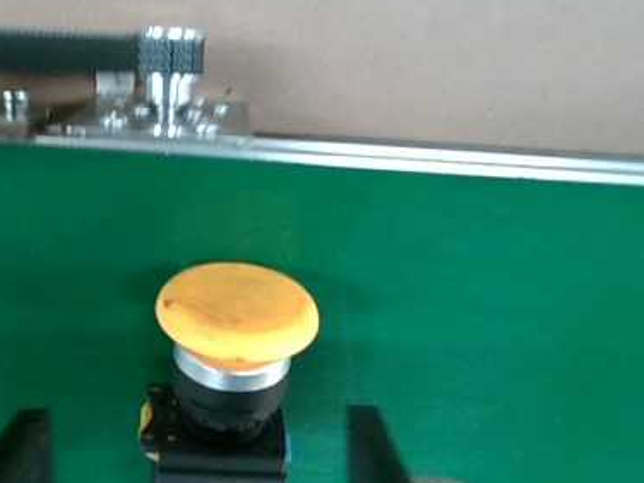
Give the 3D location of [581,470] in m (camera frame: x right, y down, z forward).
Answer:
(0.076, 0.068, 0.214)

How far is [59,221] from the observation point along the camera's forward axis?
0.538ft

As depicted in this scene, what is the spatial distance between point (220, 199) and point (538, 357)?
0.101 meters

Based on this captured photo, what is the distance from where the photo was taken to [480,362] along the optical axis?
7.74 inches

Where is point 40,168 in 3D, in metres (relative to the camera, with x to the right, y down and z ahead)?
(-0.071, -0.018, 0.158)

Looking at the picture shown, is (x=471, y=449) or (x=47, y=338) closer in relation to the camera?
(x=47, y=338)

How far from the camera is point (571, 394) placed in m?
0.205

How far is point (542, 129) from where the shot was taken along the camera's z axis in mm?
248

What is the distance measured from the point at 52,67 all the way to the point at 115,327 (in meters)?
0.073

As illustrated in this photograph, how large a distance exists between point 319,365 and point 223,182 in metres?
0.059

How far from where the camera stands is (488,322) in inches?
7.59

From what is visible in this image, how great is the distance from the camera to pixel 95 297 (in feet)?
0.567

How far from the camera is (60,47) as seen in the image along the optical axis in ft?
0.552

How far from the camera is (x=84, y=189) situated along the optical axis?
0.162 meters

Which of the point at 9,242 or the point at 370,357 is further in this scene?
the point at 370,357

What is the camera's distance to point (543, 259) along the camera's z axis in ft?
0.618

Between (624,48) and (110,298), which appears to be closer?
(110,298)

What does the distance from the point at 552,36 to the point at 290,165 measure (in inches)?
4.82

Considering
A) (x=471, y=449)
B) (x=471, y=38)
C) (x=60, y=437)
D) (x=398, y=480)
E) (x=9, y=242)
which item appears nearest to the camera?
(x=398, y=480)

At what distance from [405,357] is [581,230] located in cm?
5.8

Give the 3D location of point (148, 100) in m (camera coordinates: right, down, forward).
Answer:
(-0.050, -0.040, 0.183)

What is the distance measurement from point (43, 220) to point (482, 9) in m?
0.160

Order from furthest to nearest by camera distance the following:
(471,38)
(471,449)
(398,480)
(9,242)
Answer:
1. (471,38)
2. (471,449)
3. (9,242)
4. (398,480)
